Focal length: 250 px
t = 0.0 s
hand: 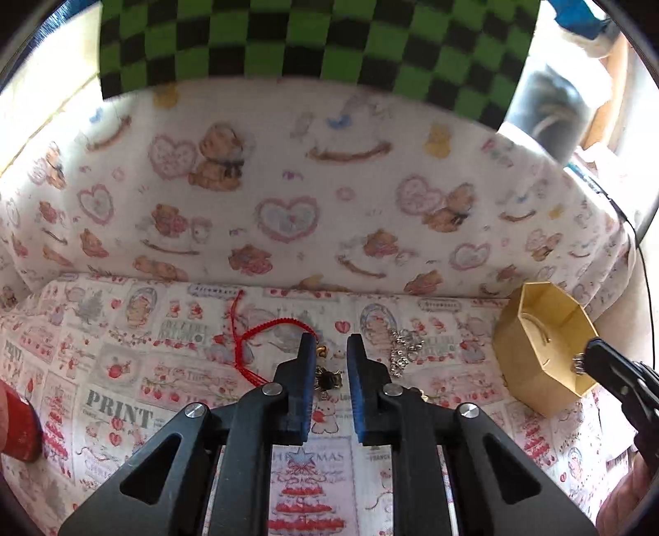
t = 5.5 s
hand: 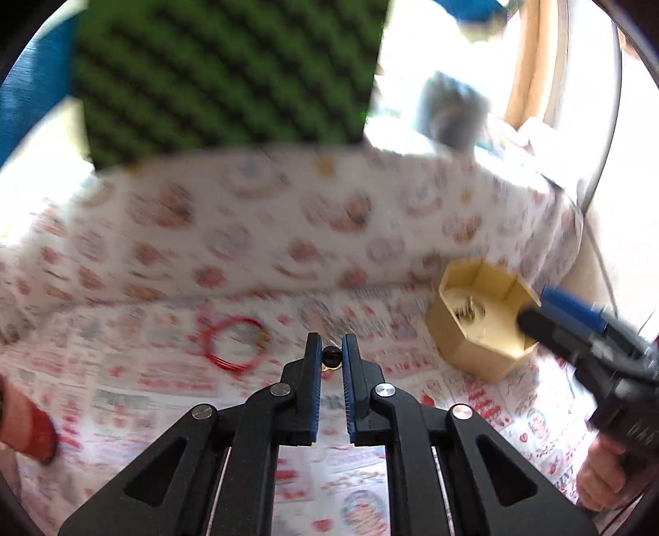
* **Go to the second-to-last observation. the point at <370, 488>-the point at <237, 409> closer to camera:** the point at <237, 409>
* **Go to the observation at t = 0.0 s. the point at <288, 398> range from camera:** 79 millimeters
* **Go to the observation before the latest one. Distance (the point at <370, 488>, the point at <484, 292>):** 191 millimeters
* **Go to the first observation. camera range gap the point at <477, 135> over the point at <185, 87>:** 25 millimeters
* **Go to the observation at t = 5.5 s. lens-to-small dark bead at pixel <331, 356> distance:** 115 millimeters
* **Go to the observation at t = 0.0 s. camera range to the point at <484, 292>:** 205 millimeters
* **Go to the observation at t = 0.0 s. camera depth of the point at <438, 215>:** 140 millimeters
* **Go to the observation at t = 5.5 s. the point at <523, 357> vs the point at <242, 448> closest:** the point at <242, 448>
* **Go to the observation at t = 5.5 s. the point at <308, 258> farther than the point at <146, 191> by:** 76 millimeters
